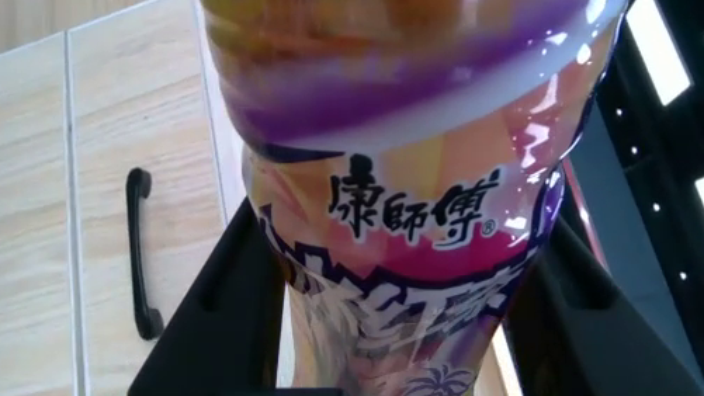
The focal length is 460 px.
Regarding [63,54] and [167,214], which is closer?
[167,214]

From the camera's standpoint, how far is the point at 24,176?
1.348ft

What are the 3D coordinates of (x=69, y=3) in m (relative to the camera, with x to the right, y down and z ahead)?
(-0.656, -0.454, 1.075)

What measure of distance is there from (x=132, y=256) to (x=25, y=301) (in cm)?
11.4

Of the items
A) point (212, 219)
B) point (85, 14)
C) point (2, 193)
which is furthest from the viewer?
point (85, 14)

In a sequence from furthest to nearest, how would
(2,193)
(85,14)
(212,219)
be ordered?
(85,14) > (2,193) > (212,219)

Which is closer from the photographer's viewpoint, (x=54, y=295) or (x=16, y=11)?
(x=54, y=295)

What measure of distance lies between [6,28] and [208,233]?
1.136 metres

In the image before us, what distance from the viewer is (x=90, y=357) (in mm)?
349

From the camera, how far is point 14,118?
1.419 feet

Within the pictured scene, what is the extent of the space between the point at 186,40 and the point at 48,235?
0.199 metres

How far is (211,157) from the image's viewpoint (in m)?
0.355

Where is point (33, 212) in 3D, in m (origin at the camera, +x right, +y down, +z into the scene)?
(-0.272, 0.013, 0.398)

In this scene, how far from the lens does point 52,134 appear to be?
412 millimetres

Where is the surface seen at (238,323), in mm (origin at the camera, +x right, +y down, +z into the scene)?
(-19, 21, 78)

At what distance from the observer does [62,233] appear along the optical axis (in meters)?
0.383

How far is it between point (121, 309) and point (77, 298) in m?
0.044

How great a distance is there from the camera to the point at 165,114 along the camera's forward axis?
14.90 inches

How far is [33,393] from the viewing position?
1.173 ft

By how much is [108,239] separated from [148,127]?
95 millimetres

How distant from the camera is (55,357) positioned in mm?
359

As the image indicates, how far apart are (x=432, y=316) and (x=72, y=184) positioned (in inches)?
15.70

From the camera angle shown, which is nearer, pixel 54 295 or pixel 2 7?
pixel 54 295
